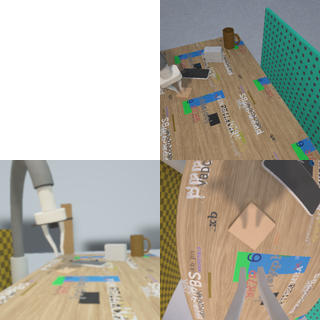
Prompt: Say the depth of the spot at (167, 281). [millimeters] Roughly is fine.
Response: 509

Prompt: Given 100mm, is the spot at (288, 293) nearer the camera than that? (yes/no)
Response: no

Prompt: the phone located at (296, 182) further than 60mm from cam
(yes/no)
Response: yes

